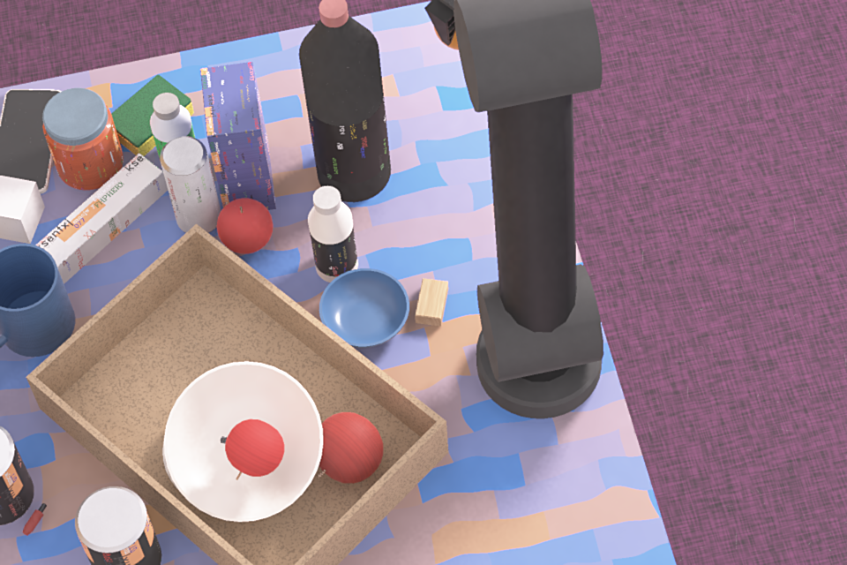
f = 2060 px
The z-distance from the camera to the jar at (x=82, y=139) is 2.4 meters.
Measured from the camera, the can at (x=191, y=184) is 2.3 meters away.
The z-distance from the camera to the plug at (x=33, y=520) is 2.2 meters.
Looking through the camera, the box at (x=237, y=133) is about 2.3 meters away.
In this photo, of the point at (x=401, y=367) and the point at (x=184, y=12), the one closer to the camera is the point at (x=401, y=367).
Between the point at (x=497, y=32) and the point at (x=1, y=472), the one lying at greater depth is the point at (x=1, y=472).
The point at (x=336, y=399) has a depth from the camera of 2.3 meters.
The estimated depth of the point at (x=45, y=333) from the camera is 2.3 meters.
